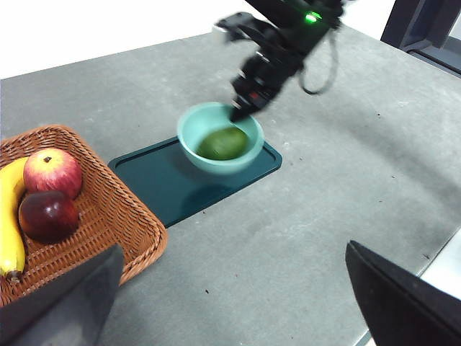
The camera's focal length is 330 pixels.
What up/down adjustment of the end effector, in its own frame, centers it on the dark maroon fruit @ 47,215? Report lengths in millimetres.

The TCP, moving up or down in the gripper frame to center on the dark maroon fruit @ 47,215, needs to go 110 mm down.

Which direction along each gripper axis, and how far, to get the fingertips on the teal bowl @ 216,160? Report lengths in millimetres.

In the end effector's own frame, reaching the teal bowl @ 216,160 takes a move of 31 mm left, 84 mm down and 367 mm forward.

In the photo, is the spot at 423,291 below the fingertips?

Yes.

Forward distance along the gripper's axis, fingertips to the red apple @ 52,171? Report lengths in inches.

11.2 in from the fingertips.

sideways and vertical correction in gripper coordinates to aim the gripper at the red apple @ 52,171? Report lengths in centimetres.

The alignment correction needed for the red apple @ 52,171 in the gripper's own frame is 23.3 cm left and 7.3 cm down.

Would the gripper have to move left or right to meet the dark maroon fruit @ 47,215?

Should be left.

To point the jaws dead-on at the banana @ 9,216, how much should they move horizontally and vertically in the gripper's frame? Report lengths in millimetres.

To center the banana @ 9,216 on the tool axis, the gripper moves 275 mm left and 117 mm down.

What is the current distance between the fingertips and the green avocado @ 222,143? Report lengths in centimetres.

Approximately 39.0 cm.

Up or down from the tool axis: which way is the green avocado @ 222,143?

In the gripper's frame, the vertical direction toward the green avocado @ 222,143 is down.

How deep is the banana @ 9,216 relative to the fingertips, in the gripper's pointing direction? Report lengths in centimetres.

Roughly 24.8 cm.

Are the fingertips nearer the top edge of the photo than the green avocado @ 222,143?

No.

